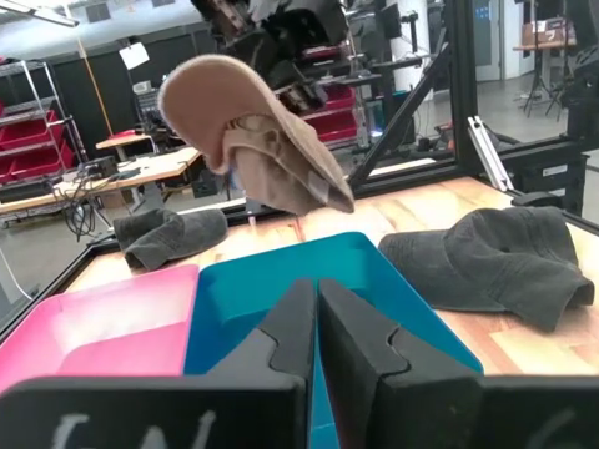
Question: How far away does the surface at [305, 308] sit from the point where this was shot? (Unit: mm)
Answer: 83 millimetres

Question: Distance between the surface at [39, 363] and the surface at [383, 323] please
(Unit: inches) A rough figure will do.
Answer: 19 inches

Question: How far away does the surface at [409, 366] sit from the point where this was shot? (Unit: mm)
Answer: 62 millimetres

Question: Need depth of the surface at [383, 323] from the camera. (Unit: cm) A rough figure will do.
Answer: 8 centimetres

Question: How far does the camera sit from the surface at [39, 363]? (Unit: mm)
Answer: 423 millimetres

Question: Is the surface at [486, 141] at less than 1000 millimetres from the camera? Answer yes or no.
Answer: yes

